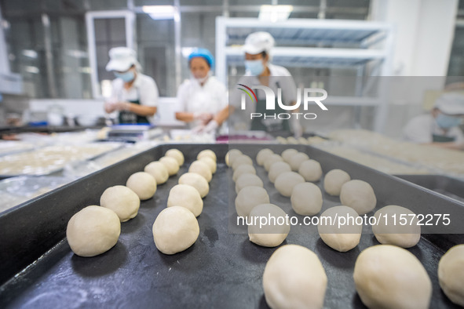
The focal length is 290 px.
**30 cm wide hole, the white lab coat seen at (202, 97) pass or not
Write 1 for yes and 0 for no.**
0

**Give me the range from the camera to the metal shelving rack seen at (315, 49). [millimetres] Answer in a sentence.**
From the lens, the metal shelving rack seen at (315, 49) is about 2383 mm away.

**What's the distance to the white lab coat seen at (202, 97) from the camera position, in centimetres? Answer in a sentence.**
The z-distance from the camera to the white lab coat seen at (202, 97) is 243.5 cm.

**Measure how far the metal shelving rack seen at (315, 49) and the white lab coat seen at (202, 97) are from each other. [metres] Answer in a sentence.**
The segment joining the metal shelving rack seen at (315, 49) and the white lab coat seen at (202, 97) has a length of 1.019 m.

